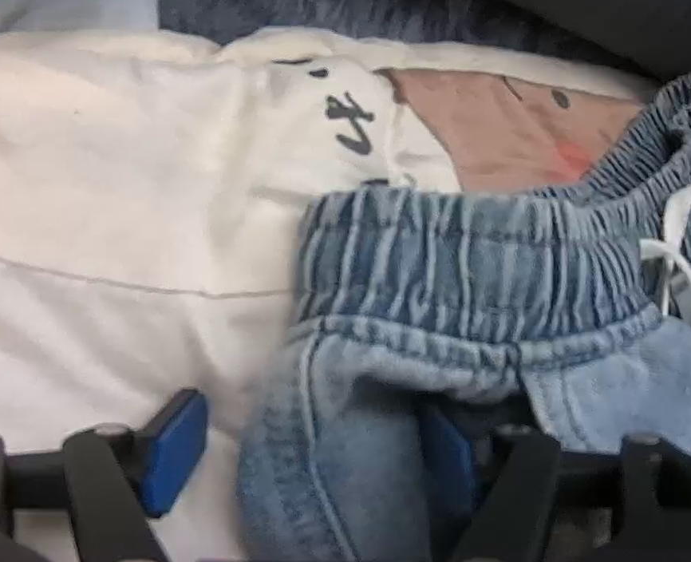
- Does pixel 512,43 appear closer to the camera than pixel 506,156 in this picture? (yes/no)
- no
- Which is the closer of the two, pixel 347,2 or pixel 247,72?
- pixel 247,72
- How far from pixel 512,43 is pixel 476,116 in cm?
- about 7.1cm
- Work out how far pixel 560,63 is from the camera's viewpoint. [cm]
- about 27.6cm
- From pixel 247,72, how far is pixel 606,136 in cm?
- about 18.7cm
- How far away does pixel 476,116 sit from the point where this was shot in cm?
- about 22.4cm
